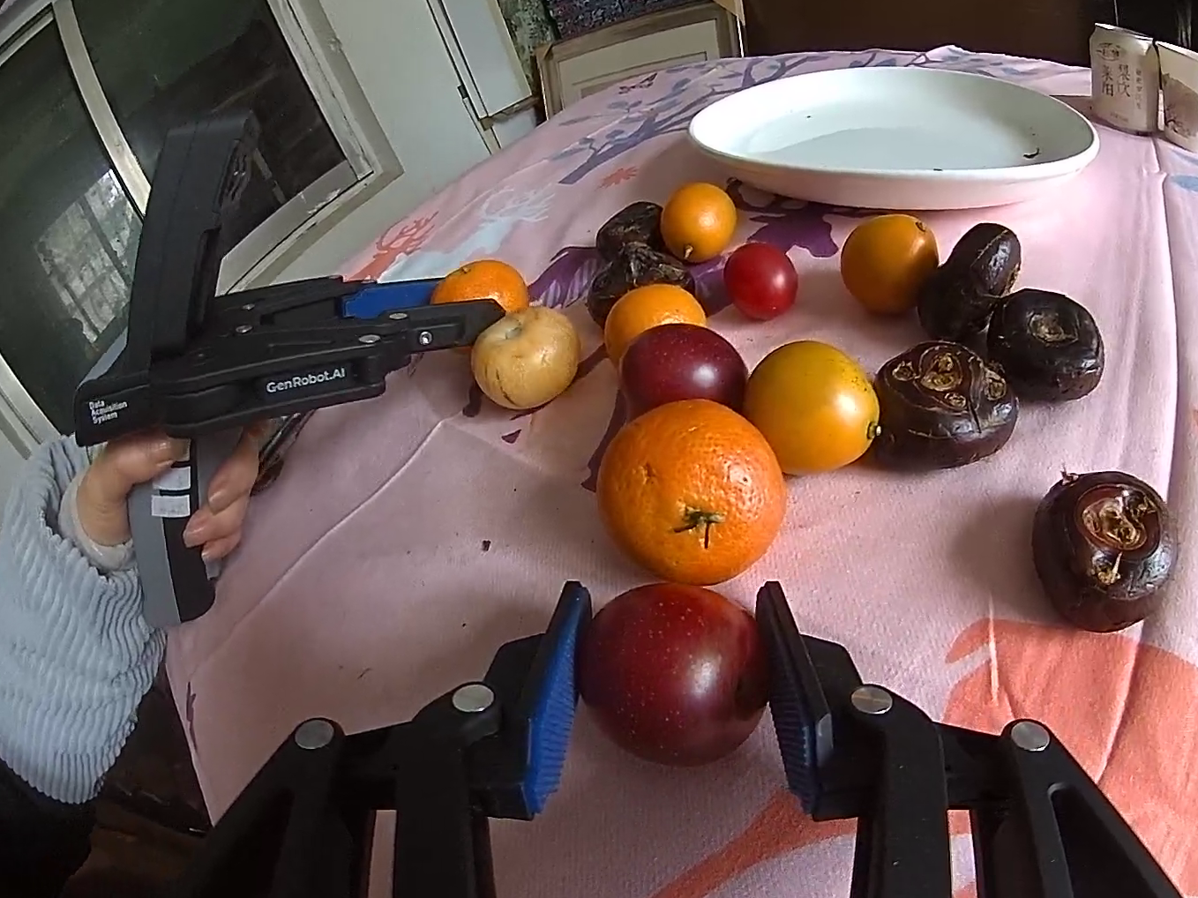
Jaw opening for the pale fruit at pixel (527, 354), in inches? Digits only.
1.6
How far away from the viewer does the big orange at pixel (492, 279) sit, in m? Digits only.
0.221
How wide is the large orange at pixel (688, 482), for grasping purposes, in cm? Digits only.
4.2
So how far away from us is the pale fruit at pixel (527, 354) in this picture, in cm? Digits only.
18.5
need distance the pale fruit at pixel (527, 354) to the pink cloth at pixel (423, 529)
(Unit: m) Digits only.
0.073
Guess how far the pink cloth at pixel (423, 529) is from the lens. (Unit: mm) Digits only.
180
